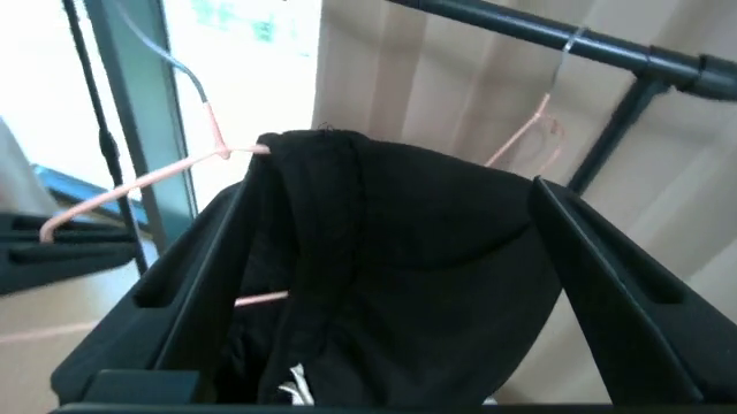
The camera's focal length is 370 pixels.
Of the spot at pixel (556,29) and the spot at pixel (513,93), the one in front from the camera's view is the spot at pixel (556,29).
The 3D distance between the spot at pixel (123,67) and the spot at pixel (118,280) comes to 78.0 centimetres.
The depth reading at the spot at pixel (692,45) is 49.7 centimetres.
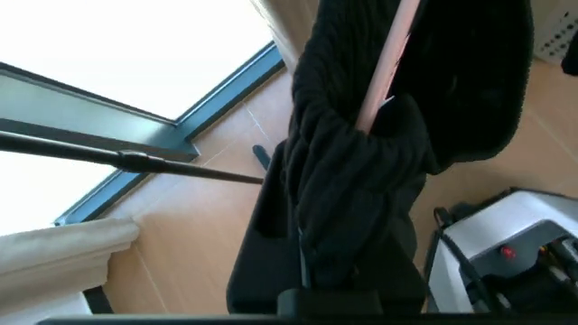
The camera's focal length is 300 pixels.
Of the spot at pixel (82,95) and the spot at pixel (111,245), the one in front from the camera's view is the spot at pixel (82,95).
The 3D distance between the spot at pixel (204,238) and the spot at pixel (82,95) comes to 70.1 centimetres.
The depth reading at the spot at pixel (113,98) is 98.3 centimetres.
